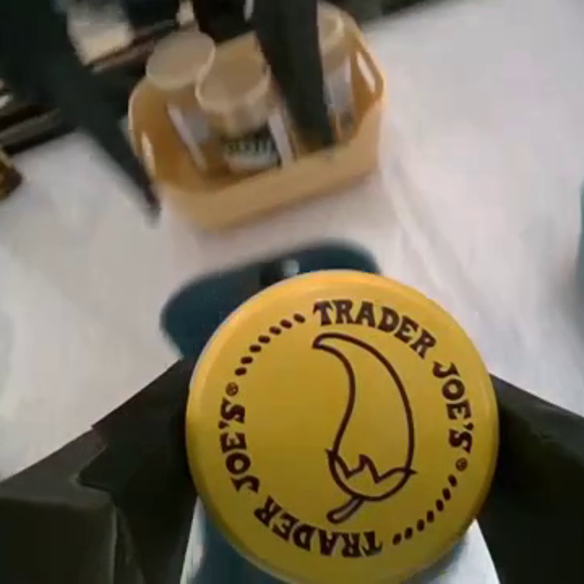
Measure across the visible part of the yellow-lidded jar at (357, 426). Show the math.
Physical size ≈ 4.7 cm
Edge pixels: (187, 426), (497, 426)
Apparent size = 497 - 187 = 310 px
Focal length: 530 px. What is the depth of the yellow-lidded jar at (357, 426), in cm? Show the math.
Depth = focal length · physical size / apparent size = 530 · 4.7 / 310 = 8.0 cm
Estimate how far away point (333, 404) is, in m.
0.080
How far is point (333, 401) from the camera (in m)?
0.080
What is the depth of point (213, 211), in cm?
44.1
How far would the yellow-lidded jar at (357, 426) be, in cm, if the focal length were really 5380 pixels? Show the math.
Depth = focal length · physical size / apparent size = 5380 · 4.7 / 310 = 81.6 cm
